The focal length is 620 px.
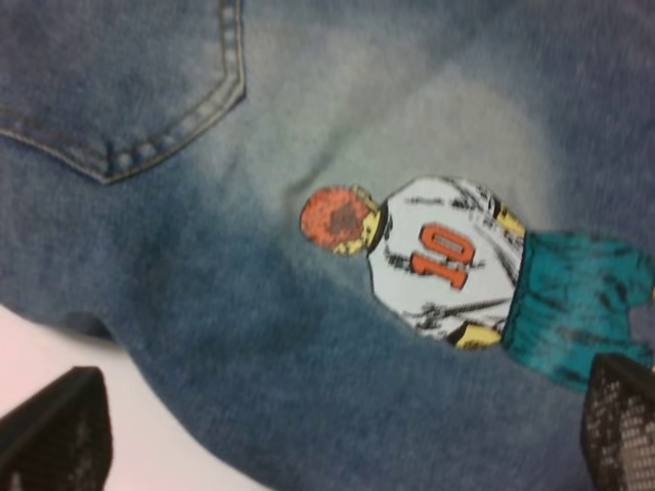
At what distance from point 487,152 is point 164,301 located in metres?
0.132

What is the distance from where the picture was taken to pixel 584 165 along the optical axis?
243mm

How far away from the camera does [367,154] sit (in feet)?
0.770

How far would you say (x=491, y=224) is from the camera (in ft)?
0.768

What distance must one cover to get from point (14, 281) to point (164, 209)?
58mm

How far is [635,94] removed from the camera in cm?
24.6

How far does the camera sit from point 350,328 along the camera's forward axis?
227mm

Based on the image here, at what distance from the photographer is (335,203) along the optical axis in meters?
0.232

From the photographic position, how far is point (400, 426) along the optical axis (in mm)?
221

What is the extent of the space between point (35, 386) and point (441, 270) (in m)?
0.154

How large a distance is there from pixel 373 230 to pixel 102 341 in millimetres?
108

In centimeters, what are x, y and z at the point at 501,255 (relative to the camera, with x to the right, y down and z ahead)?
(6.4, 0.3, 23.3)

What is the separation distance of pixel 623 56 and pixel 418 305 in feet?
0.419

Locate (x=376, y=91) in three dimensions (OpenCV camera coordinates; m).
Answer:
(0.017, -0.059, 0.236)

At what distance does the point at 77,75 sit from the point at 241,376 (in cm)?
12.4

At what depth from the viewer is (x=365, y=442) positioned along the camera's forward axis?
8.69 inches

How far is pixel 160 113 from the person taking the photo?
9.11 inches

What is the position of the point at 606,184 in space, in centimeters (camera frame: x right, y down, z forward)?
(10.7, -2.4, 24.3)
